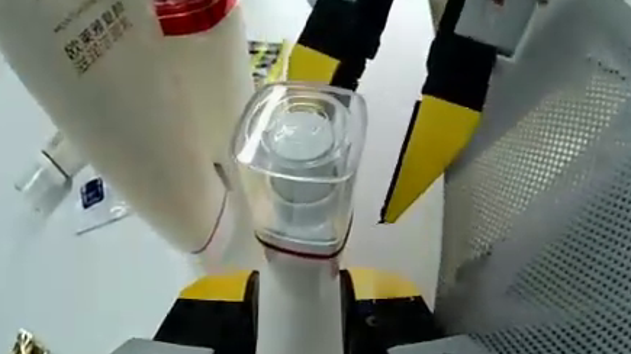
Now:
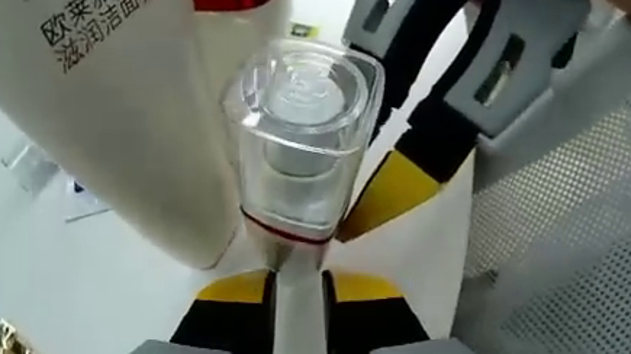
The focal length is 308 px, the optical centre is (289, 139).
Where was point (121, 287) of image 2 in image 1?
[128, 286]
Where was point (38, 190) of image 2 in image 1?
[50, 210]
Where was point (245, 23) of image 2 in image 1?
[204, 40]
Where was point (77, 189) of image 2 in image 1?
[85, 206]
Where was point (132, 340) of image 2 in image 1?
[140, 332]
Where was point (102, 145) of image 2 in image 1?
[104, 126]
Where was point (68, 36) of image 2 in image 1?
[81, 53]
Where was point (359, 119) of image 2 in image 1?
moved
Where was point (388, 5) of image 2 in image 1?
moved
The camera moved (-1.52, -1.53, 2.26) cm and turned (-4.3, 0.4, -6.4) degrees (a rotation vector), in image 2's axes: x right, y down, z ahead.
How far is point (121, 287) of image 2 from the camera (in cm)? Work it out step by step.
Match in image 1: (128, 286)
Lens distortion: too large to triangulate
Depth ≈ 13.7 cm
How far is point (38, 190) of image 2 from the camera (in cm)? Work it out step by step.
Match in image 1: (50, 210)
Lens distortion: too large to triangulate
Depth ≈ 16.7 cm
